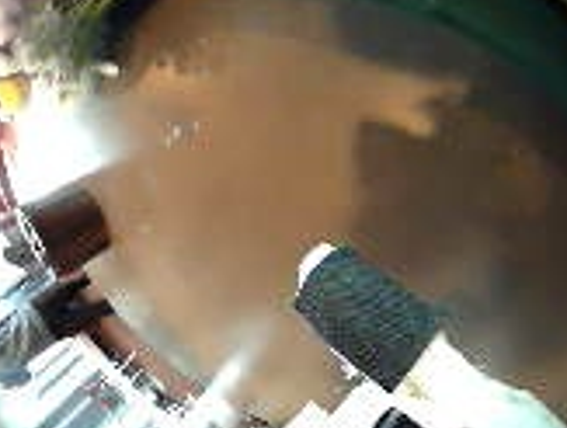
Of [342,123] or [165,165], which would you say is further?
[165,165]

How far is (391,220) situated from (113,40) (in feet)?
0.822

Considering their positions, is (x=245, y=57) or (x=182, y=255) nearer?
(x=245, y=57)

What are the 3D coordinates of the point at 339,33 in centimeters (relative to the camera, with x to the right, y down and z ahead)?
(2.7, -8.6, 11.3)

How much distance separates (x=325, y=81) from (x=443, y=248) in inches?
4.14

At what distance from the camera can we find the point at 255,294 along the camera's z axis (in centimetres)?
21.8

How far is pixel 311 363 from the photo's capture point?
22.4cm

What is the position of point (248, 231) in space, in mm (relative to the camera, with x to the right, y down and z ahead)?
(-25, 12, 191)

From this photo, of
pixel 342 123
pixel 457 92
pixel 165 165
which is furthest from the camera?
pixel 165 165

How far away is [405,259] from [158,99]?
0.655 ft

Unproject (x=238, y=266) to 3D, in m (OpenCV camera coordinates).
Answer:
(-0.037, 0.043, 0.213)

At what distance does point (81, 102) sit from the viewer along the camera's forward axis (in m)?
0.226

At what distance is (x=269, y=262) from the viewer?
194 mm

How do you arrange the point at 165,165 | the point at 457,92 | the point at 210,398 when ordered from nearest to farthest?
1. the point at 457,92
2. the point at 165,165
3. the point at 210,398

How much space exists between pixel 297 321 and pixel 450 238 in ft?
0.448

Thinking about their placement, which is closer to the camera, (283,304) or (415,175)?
(415,175)

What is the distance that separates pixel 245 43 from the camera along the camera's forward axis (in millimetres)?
134

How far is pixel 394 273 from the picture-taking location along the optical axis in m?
0.150

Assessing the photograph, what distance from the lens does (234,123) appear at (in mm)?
160

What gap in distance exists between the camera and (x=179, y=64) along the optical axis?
6.21 inches

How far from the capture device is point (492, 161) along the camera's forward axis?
0.103 metres

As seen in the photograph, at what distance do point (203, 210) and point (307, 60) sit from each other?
0.133 metres

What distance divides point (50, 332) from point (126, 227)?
1.698 m
